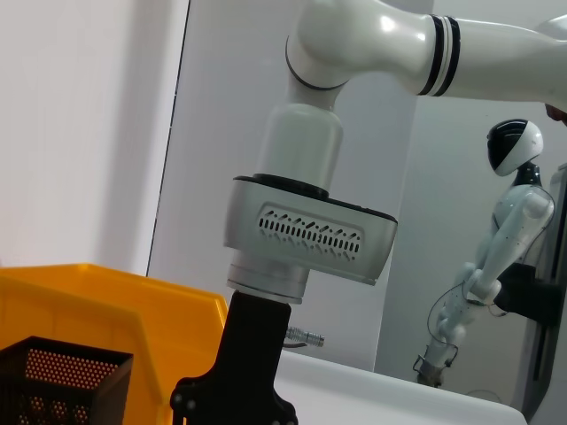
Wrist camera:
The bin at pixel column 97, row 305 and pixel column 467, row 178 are 193.3 centimeters apart.
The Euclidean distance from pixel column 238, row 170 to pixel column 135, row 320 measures 48.8 centimeters.
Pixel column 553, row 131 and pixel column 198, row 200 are 173.8 centimeters apart.
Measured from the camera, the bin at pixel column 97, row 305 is 44.0 centimeters away.
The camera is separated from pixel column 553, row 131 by 211.6 centimeters.
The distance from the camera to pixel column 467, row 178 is 214.0 centimeters.
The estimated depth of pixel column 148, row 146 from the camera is 85.5 centimeters.
